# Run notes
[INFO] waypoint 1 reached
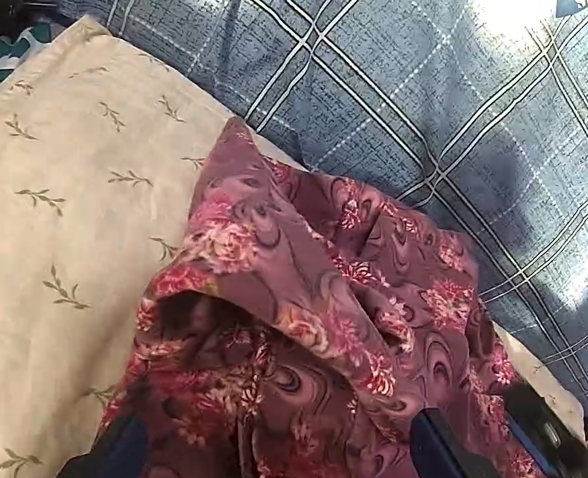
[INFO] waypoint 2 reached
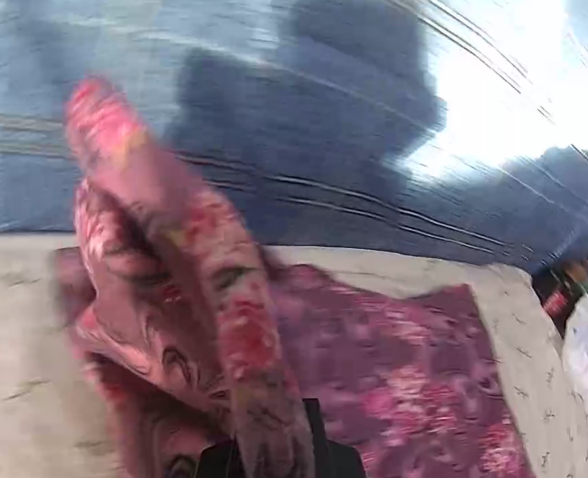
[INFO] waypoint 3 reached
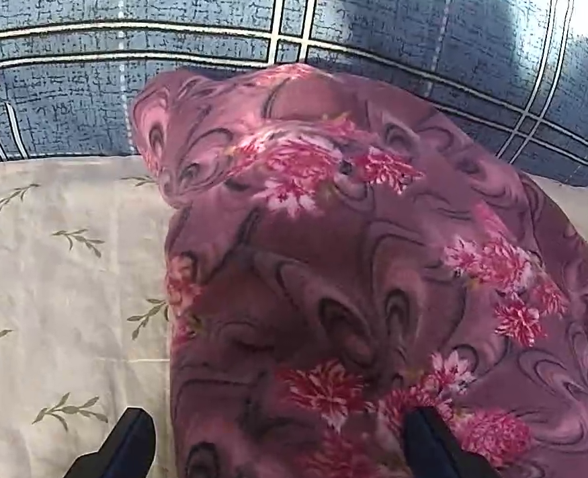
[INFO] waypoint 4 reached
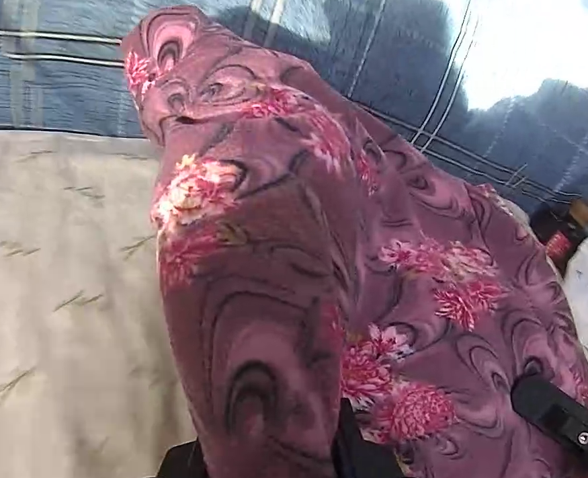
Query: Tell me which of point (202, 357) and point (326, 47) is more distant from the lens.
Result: Point (326, 47).
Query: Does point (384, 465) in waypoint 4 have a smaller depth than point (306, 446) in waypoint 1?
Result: Yes.
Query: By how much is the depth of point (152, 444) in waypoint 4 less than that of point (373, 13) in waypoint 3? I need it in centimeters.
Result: 5.9 centimetres.
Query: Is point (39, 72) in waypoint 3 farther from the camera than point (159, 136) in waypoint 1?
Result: No.
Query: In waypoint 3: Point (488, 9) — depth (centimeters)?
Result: 20.6 centimetres.
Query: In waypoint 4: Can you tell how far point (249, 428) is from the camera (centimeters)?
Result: 8.3 centimetres.
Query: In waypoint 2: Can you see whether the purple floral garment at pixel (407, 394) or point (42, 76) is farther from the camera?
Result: The purple floral garment at pixel (407, 394).
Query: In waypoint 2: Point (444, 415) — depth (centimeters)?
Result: 24.9 centimetres.
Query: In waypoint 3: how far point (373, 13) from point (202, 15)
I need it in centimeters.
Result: 9.2 centimetres.
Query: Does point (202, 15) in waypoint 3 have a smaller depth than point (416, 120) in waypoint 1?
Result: Yes.
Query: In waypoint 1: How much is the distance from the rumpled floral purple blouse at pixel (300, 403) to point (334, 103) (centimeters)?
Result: 22.0 centimetres.
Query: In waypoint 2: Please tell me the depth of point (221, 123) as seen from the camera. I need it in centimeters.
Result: 24.1 centimetres.
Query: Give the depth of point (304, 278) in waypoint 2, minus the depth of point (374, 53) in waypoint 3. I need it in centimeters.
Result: 5.6 centimetres.
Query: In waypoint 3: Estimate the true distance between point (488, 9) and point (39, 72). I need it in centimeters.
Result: 26.0 centimetres.
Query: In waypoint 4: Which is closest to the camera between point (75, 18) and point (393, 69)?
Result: Point (75, 18).
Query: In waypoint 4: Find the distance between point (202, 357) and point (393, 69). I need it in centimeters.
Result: 29.0 centimetres.
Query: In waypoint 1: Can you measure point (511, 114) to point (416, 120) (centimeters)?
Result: 8.1 centimetres.
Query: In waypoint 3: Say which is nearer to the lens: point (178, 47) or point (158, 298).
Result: Point (158, 298).
